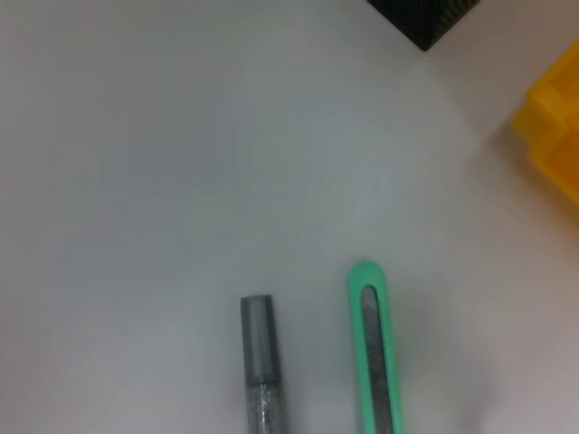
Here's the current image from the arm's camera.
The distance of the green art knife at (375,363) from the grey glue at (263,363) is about 4 cm.
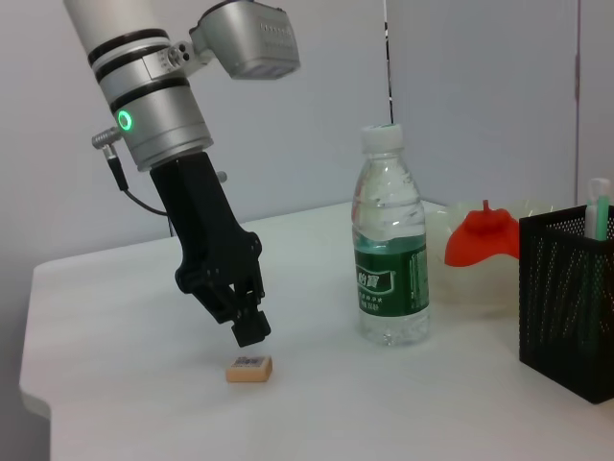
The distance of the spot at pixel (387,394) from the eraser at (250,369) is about 10 cm.
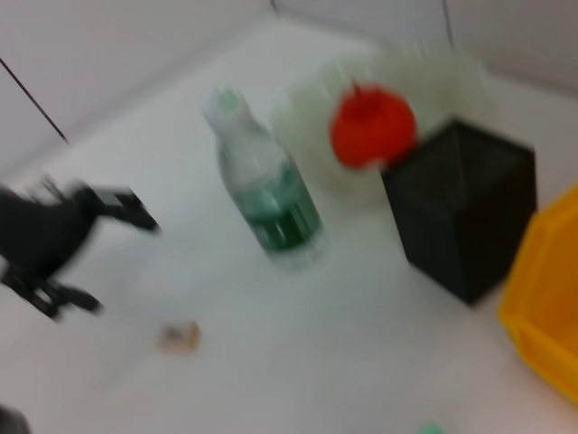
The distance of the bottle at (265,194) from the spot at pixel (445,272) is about 15 cm.
